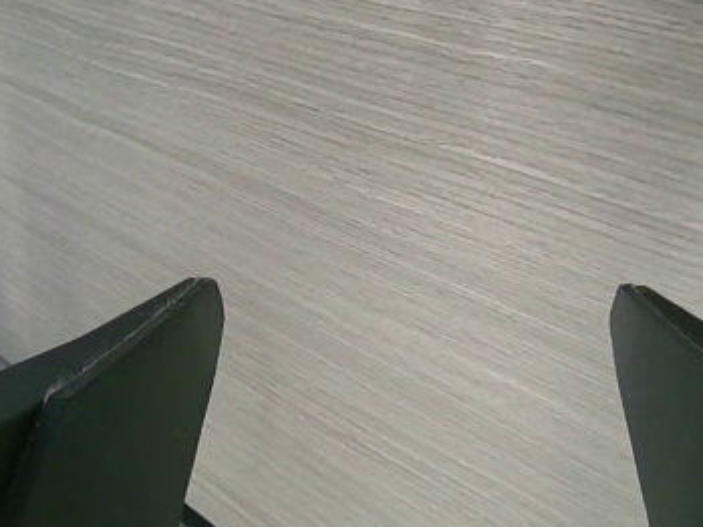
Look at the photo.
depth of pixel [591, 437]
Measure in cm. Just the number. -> 27.7
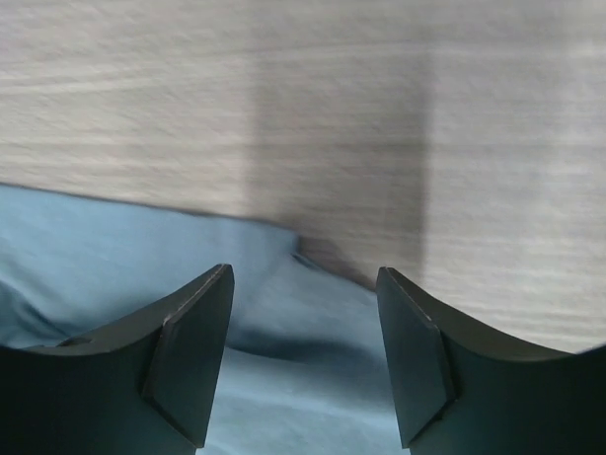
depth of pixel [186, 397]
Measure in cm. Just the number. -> 9.5
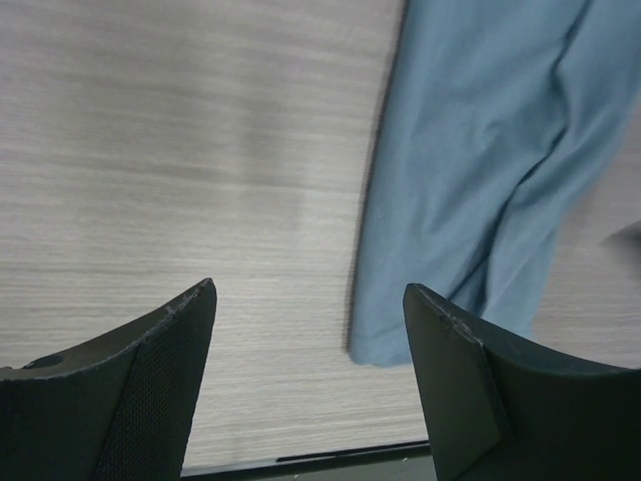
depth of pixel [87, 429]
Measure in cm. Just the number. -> 6.5
